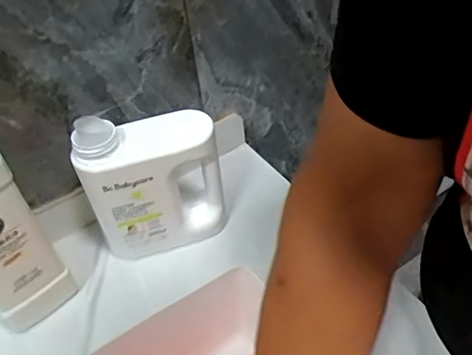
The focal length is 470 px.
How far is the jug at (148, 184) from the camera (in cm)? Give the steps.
Endpoints: (71, 161), (219, 161)
True size ≈ 16.0 cm
Size in the image = 219 - 71 = 148 px
Depth = focal length · true size / size in the image = 470 · 16.0 / 148 = 50.8 cm
